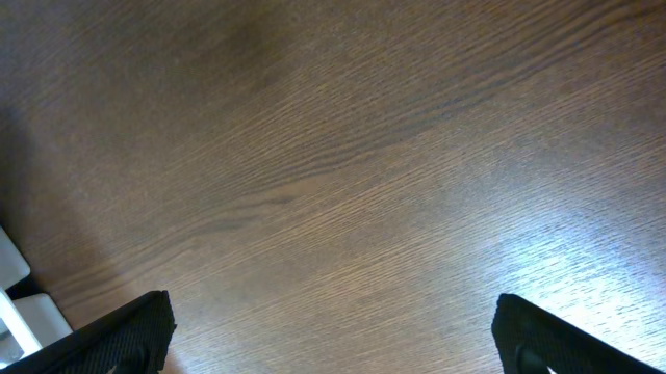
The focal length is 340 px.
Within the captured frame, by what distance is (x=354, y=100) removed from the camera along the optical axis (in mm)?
251

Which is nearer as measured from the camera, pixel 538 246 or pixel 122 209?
pixel 538 246

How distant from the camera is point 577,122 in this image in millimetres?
228

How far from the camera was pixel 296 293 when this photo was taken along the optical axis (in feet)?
0.94

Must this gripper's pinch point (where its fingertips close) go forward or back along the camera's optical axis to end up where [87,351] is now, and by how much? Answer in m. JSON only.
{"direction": "back", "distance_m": 0.031}

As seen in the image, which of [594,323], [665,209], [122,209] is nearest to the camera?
[665,209]

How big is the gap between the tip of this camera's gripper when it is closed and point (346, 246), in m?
0.18

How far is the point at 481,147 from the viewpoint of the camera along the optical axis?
0.24m

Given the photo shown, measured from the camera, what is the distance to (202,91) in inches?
10.62

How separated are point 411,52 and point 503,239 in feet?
0.50

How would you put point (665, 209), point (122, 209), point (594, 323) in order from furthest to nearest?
point (122, 209)
point (594, 323)
point (665, 209)

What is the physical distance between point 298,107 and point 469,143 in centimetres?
13.0

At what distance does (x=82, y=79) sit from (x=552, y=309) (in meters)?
0.42

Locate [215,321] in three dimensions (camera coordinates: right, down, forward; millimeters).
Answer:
(-104, 124, 306)

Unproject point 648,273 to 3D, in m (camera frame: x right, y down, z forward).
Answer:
(0.226, 0.062, 0.237)

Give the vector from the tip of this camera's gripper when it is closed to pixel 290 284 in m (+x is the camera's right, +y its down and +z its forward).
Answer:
(-0.033, 0.049, 0.191)

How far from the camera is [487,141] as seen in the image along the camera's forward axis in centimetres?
24.0

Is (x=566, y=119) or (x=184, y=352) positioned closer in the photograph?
(x=566, y=119)

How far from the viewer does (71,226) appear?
31.5 centimetres

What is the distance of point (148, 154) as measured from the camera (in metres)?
0.29

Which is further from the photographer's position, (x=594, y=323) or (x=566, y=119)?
(x=594, y=323)

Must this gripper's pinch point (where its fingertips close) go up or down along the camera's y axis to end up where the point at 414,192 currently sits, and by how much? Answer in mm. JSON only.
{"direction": "up", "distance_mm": 30}

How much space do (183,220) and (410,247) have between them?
0.19m

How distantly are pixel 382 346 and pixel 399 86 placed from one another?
21.0cm

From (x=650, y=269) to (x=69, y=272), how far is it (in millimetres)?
488

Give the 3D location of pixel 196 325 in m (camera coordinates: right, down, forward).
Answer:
(-0.124, 0.130, 0.310)

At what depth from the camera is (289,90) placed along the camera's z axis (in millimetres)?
258
